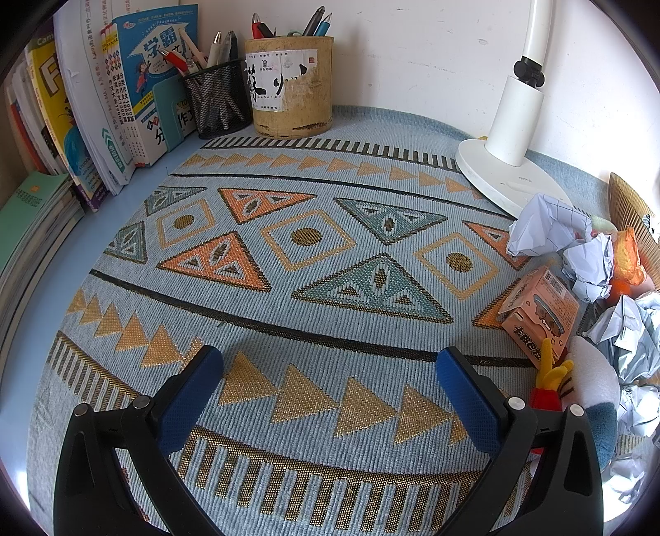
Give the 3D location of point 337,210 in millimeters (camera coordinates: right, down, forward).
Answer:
(7, -43, 159)

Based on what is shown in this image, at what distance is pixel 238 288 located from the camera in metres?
0.125

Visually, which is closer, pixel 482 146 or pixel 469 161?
pixel 469 161

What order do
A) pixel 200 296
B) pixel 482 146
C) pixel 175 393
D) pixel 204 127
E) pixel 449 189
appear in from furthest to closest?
pixel 204 127, pixel 482 146, pixel 449 189, pixel 200 296, pixel 175 393

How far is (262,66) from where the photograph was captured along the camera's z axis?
16.4 centimetres

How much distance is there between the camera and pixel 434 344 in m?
0.107

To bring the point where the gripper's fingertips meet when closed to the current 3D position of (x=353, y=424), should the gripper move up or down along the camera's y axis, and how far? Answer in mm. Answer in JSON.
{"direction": "down", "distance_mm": 22}

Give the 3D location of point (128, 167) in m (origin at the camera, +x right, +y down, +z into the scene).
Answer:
(-0.225, -0.126, 0.203)

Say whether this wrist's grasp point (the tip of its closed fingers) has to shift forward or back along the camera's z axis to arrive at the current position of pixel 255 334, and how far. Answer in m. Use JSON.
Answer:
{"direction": "back", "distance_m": 0.020}

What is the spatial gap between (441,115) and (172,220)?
29.9 cm

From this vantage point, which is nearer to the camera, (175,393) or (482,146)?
(175,393)

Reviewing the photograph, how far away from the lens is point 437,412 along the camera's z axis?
0.088 m

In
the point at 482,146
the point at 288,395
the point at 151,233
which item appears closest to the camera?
the point at 288,395

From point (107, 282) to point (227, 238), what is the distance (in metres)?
0.096

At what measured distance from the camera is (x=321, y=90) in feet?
0.639

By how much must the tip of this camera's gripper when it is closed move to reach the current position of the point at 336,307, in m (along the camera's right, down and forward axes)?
(0.005, -0.021, -0.012)

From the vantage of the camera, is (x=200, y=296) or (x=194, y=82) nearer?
(x=200, y=296)

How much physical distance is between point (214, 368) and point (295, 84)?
0.750ft

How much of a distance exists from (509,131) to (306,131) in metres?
0.205

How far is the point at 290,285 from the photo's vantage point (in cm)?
12.6

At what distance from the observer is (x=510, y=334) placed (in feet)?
0.339

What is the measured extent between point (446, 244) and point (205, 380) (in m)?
0.145

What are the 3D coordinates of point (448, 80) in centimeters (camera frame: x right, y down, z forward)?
(13.6, -22.0, 19.5)

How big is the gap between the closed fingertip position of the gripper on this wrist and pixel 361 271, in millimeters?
42

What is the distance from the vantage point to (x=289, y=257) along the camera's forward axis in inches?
5.36

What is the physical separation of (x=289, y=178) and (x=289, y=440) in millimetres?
170

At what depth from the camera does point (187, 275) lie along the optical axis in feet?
0.425
